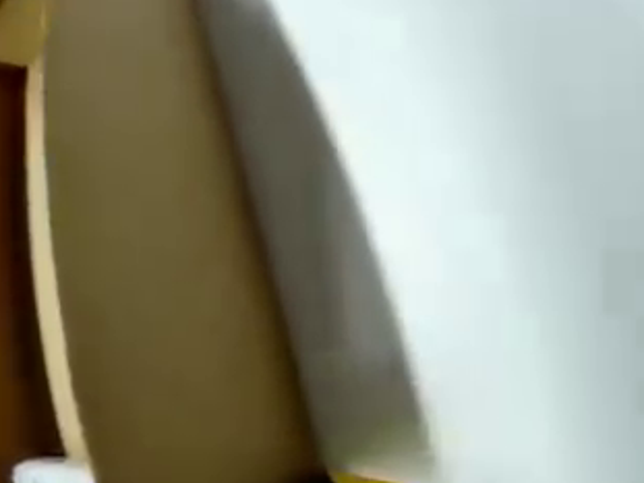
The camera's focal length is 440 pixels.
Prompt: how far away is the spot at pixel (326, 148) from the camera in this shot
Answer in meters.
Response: 0.149 metres

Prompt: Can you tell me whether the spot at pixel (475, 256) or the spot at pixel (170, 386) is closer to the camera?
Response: the spot at pixel (170, 386)

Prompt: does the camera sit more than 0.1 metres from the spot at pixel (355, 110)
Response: yes

